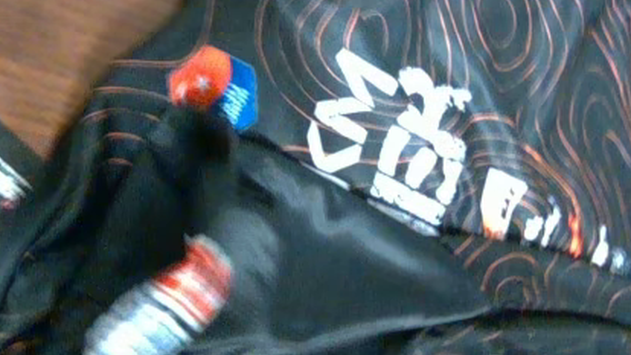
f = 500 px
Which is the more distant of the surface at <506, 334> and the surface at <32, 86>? The surface at <506, 334>, by depth.
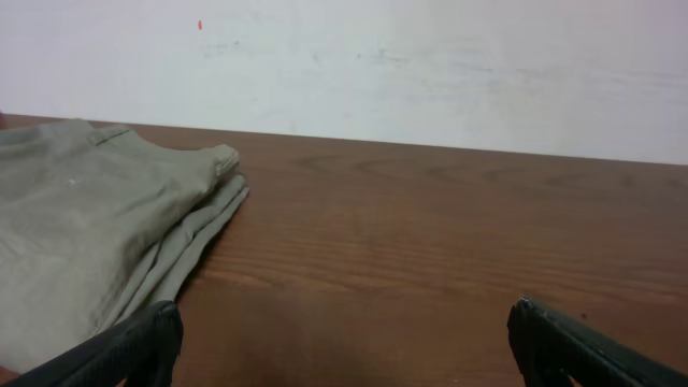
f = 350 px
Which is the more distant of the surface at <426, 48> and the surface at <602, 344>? The surface at <426, 48>, by depth.
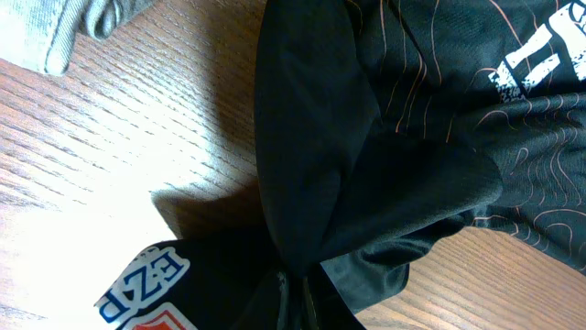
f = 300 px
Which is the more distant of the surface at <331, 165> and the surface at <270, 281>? The surface at <331, 165>, by depth.
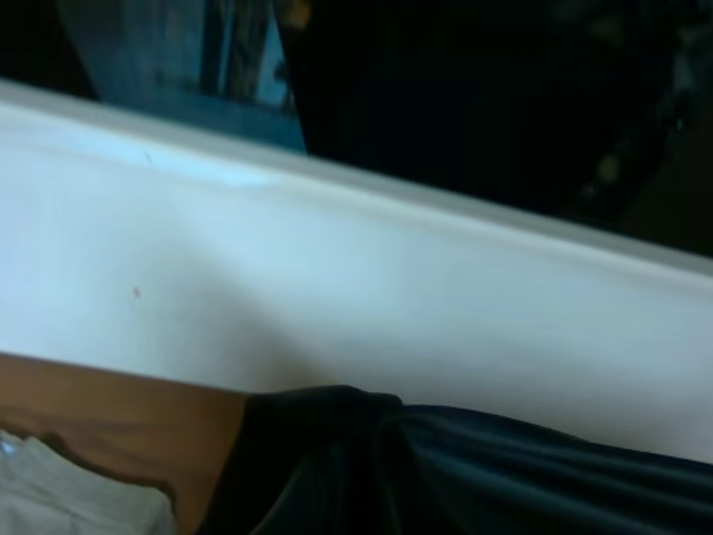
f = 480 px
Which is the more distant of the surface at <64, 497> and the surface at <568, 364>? The surface at <568, 364>, by depth.
